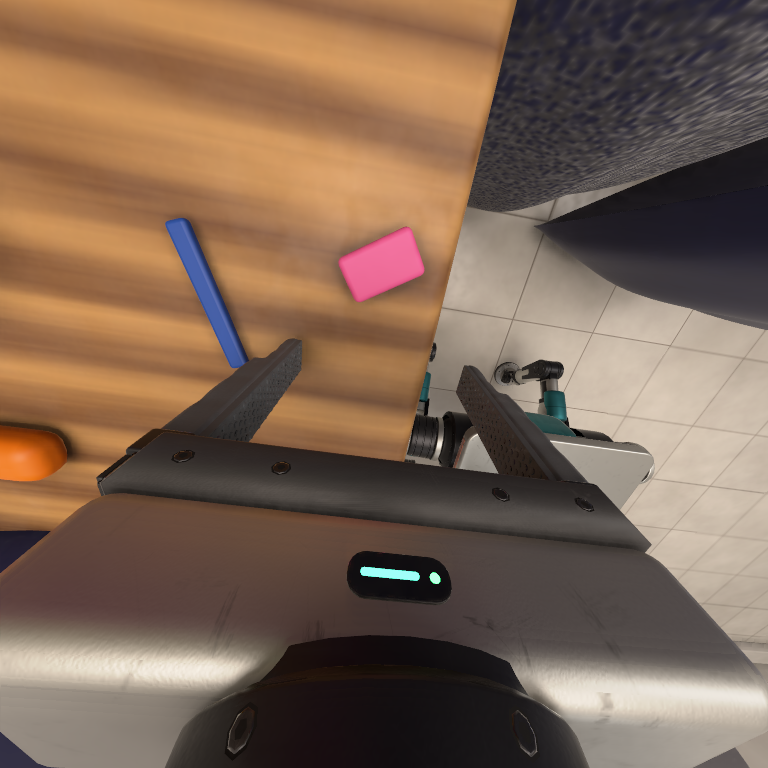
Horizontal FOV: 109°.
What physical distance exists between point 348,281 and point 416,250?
4.6cm

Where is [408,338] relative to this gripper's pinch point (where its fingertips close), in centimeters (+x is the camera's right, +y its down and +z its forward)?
(2.0, -2.2, -0.2)

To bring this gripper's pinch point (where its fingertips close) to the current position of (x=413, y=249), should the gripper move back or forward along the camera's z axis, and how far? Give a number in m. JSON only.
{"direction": "back", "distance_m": 0.040}

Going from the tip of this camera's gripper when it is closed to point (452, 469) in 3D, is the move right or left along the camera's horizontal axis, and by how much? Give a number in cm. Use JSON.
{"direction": "right", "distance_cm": 2.1}

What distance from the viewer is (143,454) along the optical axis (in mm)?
67

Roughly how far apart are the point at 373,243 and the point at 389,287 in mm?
27

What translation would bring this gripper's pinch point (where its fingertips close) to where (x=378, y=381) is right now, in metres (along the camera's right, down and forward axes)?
(-0.003, 0.011, 0.014)

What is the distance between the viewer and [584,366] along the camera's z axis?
43.21 inches

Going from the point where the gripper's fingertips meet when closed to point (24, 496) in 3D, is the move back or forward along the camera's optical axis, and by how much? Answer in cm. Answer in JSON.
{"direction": "forward", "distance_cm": 6.6}

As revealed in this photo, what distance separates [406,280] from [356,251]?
3.6 cm

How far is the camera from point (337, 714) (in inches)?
1.17

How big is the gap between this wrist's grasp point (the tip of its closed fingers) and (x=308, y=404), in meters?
0.073

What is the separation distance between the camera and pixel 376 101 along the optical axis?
0.491 feet

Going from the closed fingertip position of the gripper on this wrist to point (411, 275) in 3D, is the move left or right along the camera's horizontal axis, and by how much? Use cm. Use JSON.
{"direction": "right", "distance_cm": 1.9}

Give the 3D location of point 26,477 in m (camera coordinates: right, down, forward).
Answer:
(-0.289, 0.076, 0.221)

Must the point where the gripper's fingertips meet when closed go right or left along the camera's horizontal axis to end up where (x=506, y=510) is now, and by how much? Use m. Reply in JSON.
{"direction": "right", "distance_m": 0.032}

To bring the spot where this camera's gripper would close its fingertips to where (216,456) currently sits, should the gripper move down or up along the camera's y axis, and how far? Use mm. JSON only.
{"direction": "down", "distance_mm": 31}

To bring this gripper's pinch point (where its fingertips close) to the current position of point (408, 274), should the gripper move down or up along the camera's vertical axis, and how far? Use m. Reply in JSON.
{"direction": "up", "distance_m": 0.057}

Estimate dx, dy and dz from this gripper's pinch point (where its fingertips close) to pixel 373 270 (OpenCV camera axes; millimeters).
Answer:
(-5, -59, -36)

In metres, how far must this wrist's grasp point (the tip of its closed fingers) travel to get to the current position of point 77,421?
0.270
